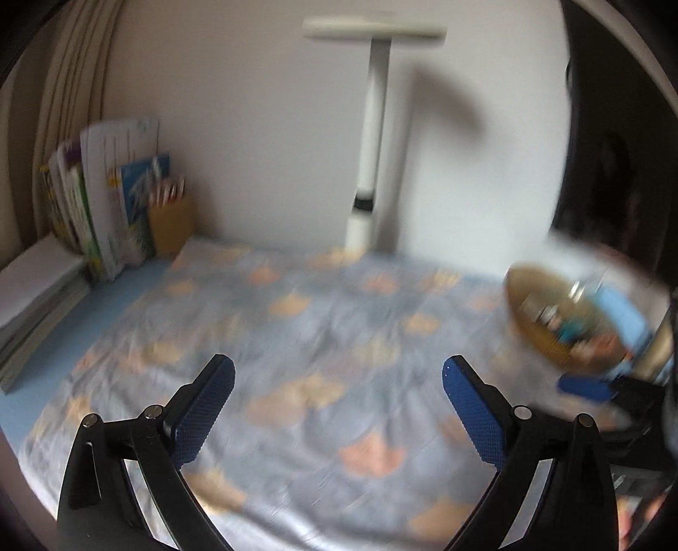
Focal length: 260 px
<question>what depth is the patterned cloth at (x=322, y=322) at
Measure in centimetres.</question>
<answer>Looks like 32.4 cm.</answer>
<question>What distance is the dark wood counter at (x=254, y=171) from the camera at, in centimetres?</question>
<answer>I can't answer that: there isn't a dark wood counter in the photo.</answer>
